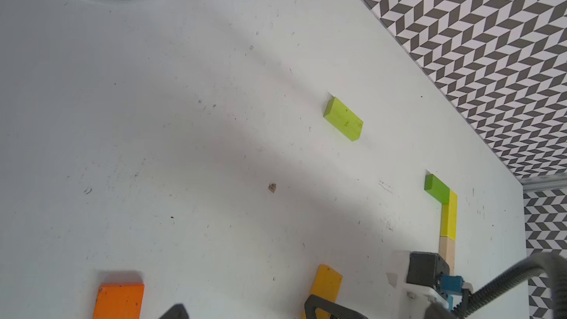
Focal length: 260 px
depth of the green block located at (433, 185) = 48.0cm
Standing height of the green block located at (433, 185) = 1.5cm
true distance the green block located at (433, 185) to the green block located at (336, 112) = 24.8cm
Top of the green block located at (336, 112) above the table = 1.5cm
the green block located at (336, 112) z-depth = 36.7cm
